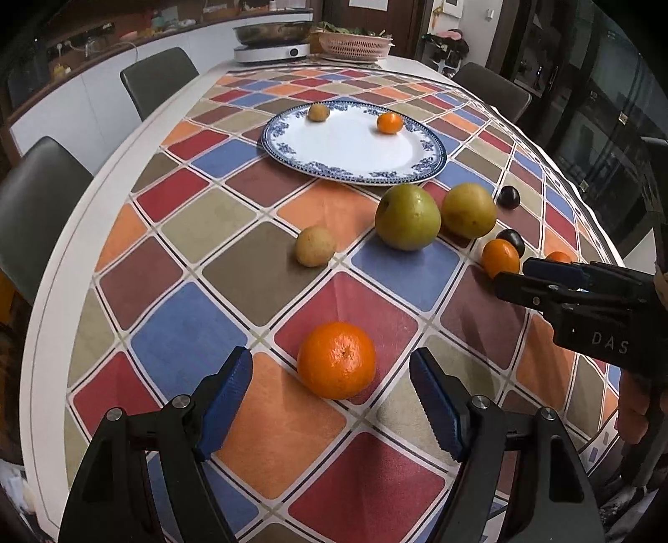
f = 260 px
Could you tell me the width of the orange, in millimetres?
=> 38 millimeters
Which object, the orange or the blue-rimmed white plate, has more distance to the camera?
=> the blue-rimmed white plate
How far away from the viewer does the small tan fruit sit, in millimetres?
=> 279 millimeters
